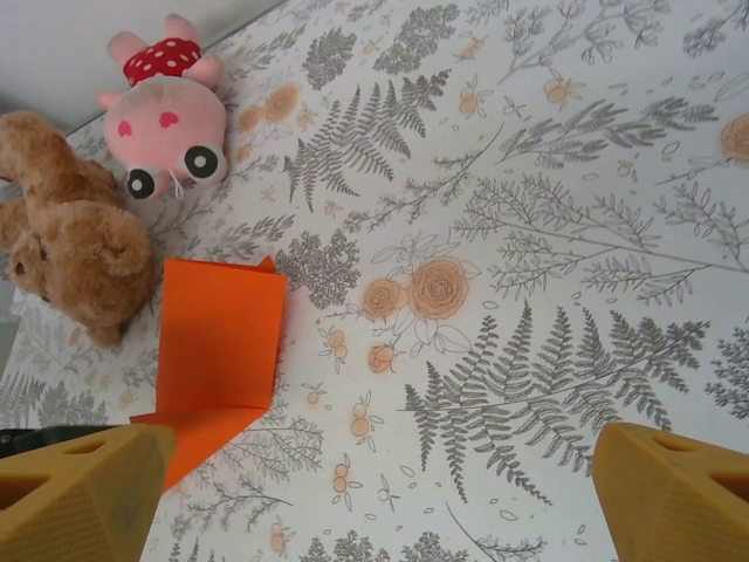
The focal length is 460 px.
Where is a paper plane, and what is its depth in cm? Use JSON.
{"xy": [217, 340], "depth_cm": 32.6}
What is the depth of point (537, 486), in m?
0.227
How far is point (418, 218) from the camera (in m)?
0.309
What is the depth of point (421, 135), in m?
0.327
